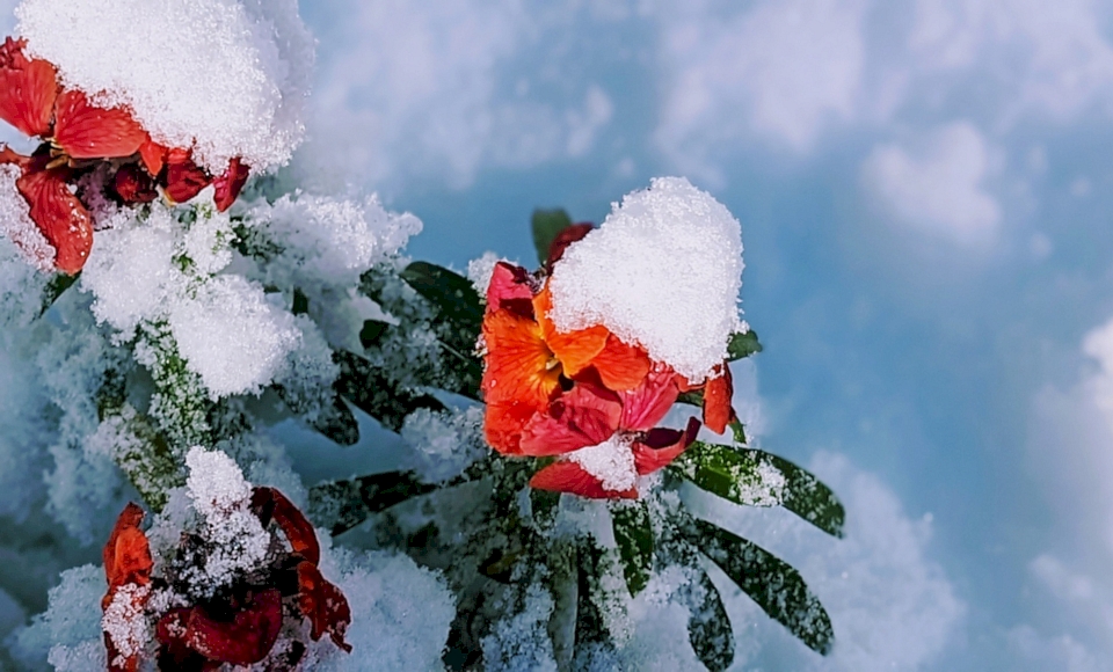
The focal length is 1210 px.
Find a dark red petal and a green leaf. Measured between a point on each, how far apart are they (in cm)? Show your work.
Dark red petal: at (58, 218), depth ≈ 18.0 cm
Green leaf: at (762, 481), depth ≈ 20.6 cm
Gap across the image ≈ 11.7 cm
Depth gap = 20.6 - 18.0 = 2.6 cm
Total distance = √(gap across the image² + depth gap²) = √(11.7² + 2.6²) = 12.0 cm
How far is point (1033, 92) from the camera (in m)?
0.266
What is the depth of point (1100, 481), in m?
0.233
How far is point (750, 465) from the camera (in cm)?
20.6
